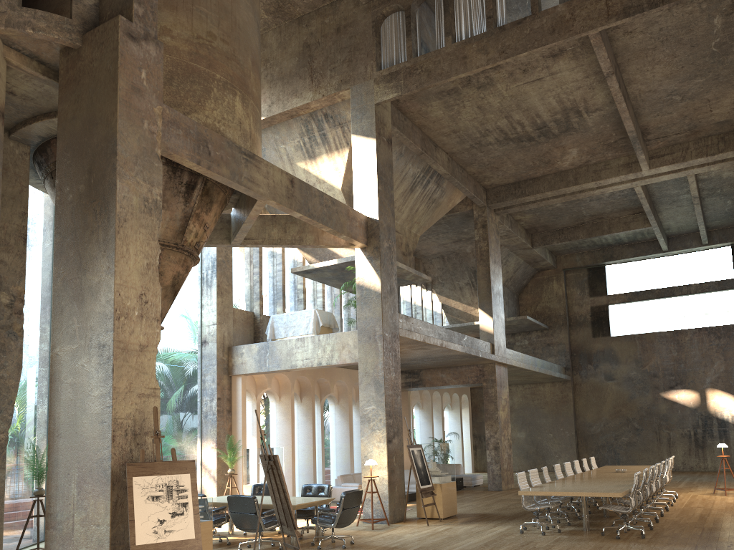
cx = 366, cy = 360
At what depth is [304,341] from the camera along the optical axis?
14.3 meters

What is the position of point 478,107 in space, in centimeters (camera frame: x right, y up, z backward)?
(263, 596, -1487)

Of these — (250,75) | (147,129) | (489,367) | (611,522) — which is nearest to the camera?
(147,129)

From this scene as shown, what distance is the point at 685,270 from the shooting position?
51.5 meters

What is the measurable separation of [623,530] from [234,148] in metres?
9.02

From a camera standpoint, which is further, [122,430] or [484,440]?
[484,440]

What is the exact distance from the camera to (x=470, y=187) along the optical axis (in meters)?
18.7

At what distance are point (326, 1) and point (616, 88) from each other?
6.69m

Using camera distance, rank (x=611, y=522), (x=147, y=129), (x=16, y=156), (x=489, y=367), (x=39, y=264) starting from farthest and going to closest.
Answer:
(x=39, y=264), (x=489, y=367), (x=611, y=522), (x=16, y=156), (x=147, y=129)

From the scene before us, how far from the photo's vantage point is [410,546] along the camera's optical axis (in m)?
9.83

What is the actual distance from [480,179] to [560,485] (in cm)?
1097

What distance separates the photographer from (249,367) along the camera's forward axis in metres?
15.1

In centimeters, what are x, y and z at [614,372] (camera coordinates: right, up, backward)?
(1036, -50, -2636)

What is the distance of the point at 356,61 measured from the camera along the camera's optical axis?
45.3 ft

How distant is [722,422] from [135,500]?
2408 cm

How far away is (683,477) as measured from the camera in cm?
2183

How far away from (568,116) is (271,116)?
23.7ft

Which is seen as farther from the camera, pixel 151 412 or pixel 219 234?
pixel 219 234

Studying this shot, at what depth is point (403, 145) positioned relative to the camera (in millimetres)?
16224

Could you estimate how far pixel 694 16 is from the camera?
11.8m

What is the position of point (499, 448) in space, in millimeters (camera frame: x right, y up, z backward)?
(3980, -2653, -18856)

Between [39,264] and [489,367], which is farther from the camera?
[39,264]

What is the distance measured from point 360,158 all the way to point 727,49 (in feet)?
25.6
